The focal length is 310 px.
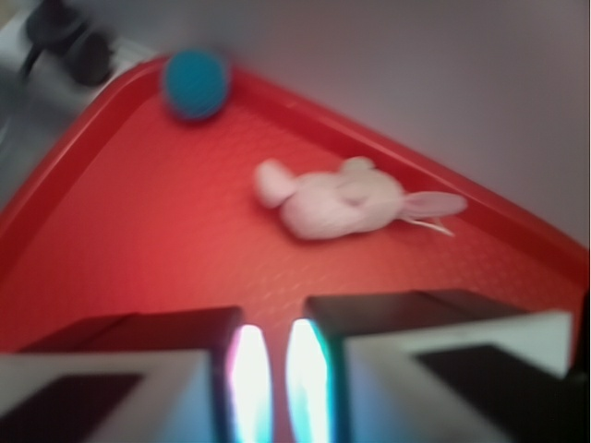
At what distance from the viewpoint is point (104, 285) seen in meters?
0.165

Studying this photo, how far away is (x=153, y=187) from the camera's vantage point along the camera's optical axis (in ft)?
0.605

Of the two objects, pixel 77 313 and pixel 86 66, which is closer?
pixel 77 313

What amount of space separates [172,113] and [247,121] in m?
0.050

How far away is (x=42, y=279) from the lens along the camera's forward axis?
163 millimetres

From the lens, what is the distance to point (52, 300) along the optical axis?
160 mm

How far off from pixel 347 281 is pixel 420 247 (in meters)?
0.052

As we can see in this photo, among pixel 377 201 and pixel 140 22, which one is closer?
pixel 377 201

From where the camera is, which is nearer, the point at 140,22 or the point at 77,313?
the point at 77,313

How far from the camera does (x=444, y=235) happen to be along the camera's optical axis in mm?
191

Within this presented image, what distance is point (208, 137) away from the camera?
19.8cm

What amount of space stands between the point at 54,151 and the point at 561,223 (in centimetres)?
32.4

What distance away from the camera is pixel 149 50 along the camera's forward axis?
0.218m

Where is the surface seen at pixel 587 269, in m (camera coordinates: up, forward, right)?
(-0.030, 0.184, 0.209)

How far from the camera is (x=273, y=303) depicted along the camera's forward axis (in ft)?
0.558

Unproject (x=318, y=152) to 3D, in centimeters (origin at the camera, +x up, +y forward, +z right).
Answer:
(4.8, 20.1, 2.5)

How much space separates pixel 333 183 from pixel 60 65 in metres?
0.199

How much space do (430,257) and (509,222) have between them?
57 mm

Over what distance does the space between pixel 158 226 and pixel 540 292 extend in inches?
9.67

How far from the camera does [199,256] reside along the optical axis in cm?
17.4

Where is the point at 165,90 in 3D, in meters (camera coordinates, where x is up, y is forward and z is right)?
(0.080, 0.176, -0.068)
